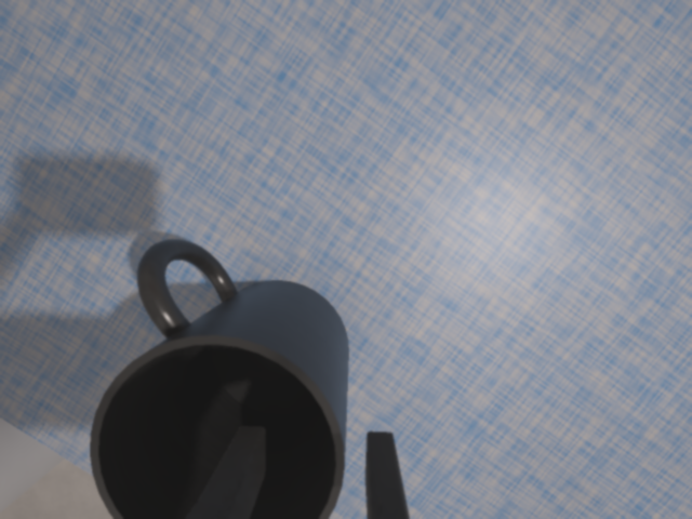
what's the gap in depth from the spot at (610, 110) to the spot at (65, 486)
Behind the spot at (610, 110), at a greater camera distance, sits the spot at (65, 486), by 80.4 centimetres.
Check: the mug at (223, 391) nearer than 40 centimetres to camera? Yes or no?
Yes
Check whether the distance from the camera to the spot at (84, 309) is below 10 centimetres. Yes or no?
No
How far is the spot at (345, 228) from me, looking through this camera?
The distance between the camera and the spot at (345, 228) comes out to 21.8 centimetres.
Give me the depth of the spot at (595, 297).
The spot at (595, 297) appears at a camera distance of 22.0 centimetres.
